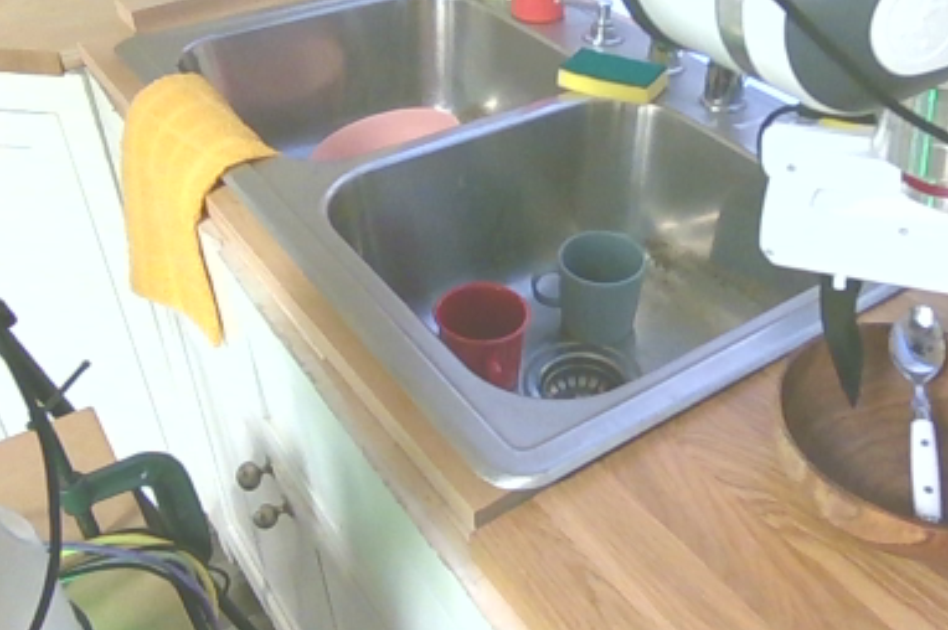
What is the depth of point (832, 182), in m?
0.514
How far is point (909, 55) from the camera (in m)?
0.376
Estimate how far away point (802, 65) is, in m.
0.379
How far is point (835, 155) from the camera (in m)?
0.506
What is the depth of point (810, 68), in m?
0.378
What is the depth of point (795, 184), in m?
0.525
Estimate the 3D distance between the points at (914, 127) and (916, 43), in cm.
8.9
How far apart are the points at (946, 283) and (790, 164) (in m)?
0.102
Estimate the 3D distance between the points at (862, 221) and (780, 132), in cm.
6.4
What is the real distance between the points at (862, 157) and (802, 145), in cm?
3.1
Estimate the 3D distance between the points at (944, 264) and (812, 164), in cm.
8.4
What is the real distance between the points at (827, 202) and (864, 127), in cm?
4.4
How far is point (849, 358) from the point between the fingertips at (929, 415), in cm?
6.0
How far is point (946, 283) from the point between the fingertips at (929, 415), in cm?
10.4
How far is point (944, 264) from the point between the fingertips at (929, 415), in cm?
11.6
